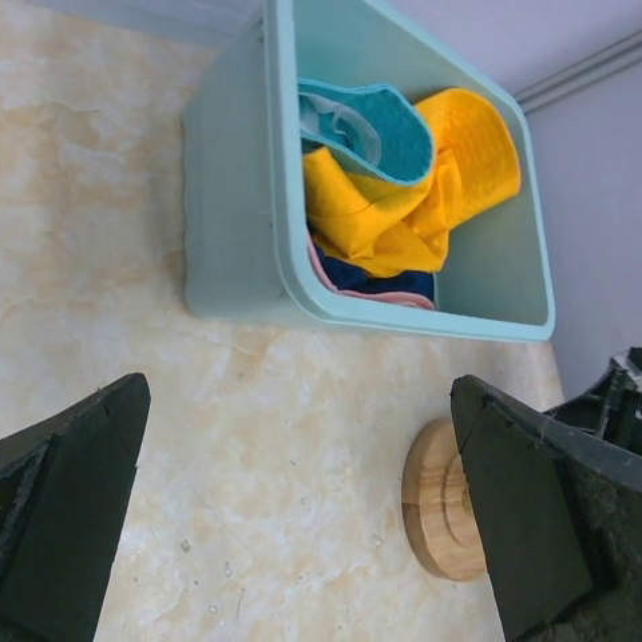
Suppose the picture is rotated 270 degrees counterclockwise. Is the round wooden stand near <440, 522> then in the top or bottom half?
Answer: bottom
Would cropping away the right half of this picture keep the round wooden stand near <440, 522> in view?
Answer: no
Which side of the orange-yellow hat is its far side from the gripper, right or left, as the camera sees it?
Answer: right
